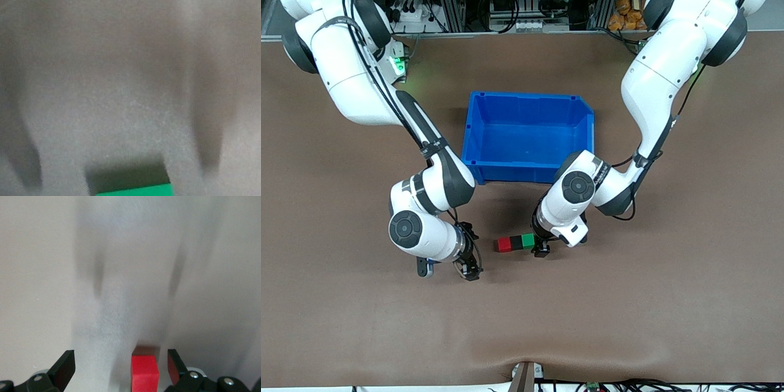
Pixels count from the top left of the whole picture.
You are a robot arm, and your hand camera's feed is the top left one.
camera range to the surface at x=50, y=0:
0.145 meters.
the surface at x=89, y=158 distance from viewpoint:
0.171 meters.
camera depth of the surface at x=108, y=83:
0.158 meters.
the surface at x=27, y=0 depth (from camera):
0.145 meters.
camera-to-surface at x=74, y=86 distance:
0.158 meters.
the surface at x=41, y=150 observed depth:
0.169 meters.
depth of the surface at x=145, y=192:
0.170 meters.
